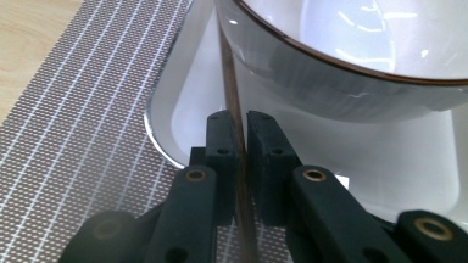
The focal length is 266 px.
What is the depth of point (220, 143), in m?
0.082
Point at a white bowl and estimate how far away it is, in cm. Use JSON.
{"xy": [329, 74], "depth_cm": 7.0}
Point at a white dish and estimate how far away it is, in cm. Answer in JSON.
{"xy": [192, 113], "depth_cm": 13.4}
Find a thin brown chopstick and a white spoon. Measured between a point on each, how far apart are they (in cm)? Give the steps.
Thin brown chopstick: pixel (231, 95), depth ≈ 11.9 cm
White spoon: pixel (347, 12), depth ≈ 11.9 cm
Offset in the image plane ≈ 6.5 cm
Depth offset = 11.9 - 11.9 = 0.0 cm
Total distance = √(offset in the image plane² + depth offset²) = √(6.5² + 0.0²) = 6.5 cm
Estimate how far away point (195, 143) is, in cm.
12.8
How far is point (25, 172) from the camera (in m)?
0.125
